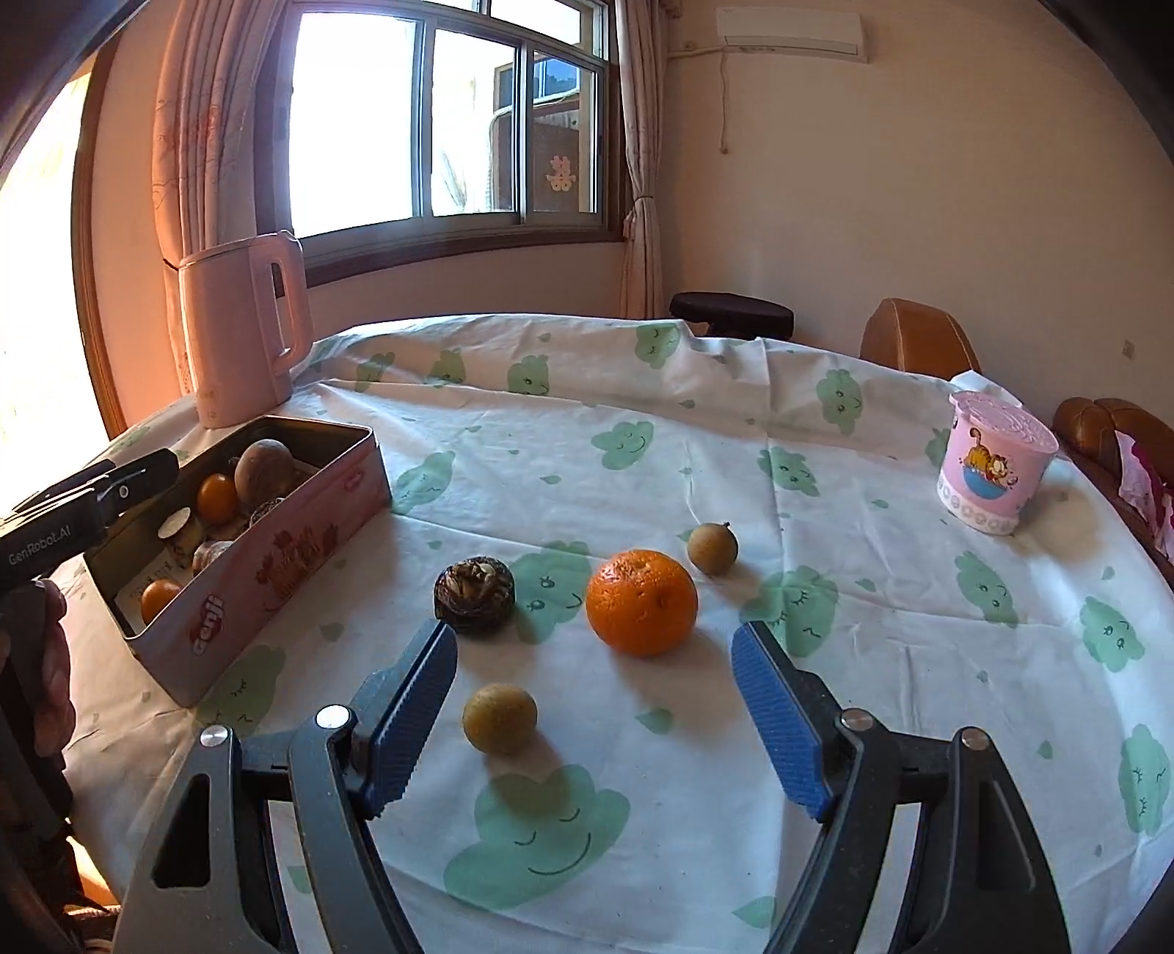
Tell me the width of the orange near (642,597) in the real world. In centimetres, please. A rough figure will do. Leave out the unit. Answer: 4
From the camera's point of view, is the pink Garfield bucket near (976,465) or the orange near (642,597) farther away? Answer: pink Garfield bucket
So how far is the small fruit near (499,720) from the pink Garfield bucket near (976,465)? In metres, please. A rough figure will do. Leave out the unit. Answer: 0.34
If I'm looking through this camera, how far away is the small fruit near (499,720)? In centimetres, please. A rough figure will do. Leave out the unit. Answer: 14
